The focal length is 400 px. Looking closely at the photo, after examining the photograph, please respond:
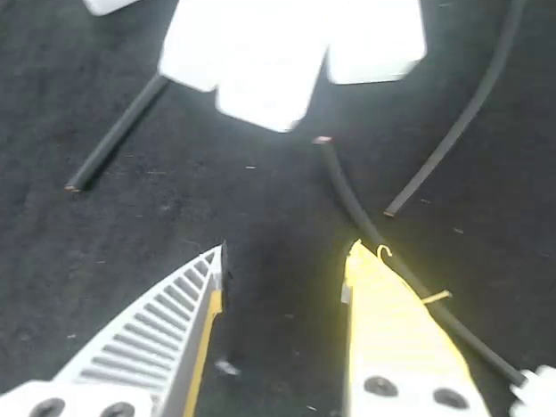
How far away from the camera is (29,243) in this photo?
14.6 cm

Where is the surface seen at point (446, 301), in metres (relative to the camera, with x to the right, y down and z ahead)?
(0.067, 0.037, 0.165)

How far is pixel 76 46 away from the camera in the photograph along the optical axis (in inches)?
6.01

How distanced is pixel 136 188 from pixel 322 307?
84 millimetres

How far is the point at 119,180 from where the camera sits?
152 mm

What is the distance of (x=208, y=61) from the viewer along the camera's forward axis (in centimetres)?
13.4

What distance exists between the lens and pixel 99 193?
15.1cm

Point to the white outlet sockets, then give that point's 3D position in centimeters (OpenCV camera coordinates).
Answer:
(287,56), at (0.3, -5.2, 13.9)

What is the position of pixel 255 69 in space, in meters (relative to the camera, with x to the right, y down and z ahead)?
(-0.008, -0.047, 0.137)

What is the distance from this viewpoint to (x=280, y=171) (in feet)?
0.53

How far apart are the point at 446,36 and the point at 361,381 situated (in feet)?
0.50

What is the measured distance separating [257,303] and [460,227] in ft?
0.29

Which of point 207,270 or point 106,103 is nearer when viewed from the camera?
point 207,270

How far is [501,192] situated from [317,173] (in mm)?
78

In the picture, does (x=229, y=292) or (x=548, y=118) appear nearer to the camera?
(x=229, y=292)

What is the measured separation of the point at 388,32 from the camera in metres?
0.15

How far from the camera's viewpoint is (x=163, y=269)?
0.15 m

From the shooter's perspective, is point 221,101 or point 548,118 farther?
point 548,118
